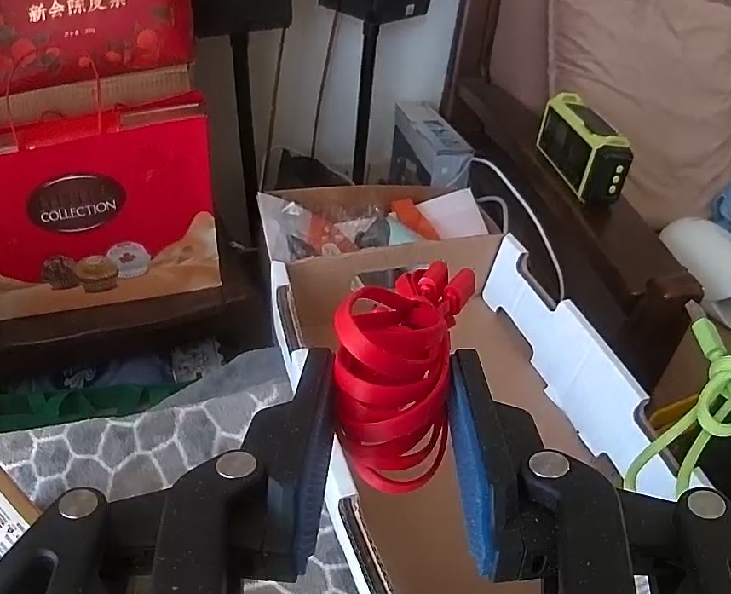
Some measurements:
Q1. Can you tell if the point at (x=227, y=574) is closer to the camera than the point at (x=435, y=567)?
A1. yes

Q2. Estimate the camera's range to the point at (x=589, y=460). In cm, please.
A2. 31.1

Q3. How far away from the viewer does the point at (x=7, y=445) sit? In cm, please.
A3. 27.4

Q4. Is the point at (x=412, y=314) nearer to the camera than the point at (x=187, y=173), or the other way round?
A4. point at (x=412, y=314)

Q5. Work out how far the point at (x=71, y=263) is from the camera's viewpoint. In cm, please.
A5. 56.4

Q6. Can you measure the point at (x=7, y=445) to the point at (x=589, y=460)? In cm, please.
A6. 37.5

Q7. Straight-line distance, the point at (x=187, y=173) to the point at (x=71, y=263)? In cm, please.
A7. 18.6

